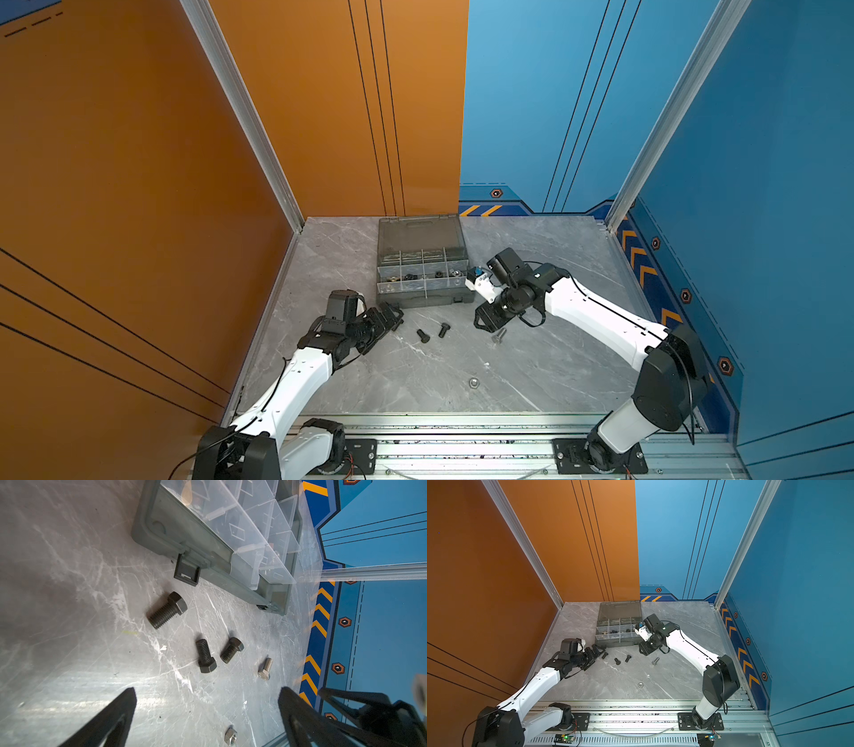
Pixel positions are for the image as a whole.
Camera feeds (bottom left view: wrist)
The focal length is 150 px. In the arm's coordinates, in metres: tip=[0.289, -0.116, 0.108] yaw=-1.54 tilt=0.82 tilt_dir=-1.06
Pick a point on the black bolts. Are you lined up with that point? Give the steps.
Black bolts: pixel (206, 656)
Going straight down, the gripper lands at: (145, 652)
Gap right in the picture ~ 0.074 m
Gap up in the picture ~ -0.021 m
Picture right, in the arm's axes = (cos(yaw), sin(yaw)) = (cos(-1.54), sin(-1.54)) = (0.031, -1.000)
Picture up, in the arm's axes = (-sin(yaw), cos(yaw)) = (1.000, 0.031)
Move = gap right * picture right + gap up * picture up = 0.074 * (0.031, -1.000) + (-0.021) * (1.000, 0.031) = (-0.019, -0.075) m
Target = tip + move = (0.289, -0.116) + (-0.019, -0.075) = (0.270, -0.191) m
Length of the move = sqrt((-0.019)**2 + (-0.075)**2) = 0.077 m
Lined up (within 0.02 m)? 0.077 >= 0.02, so no
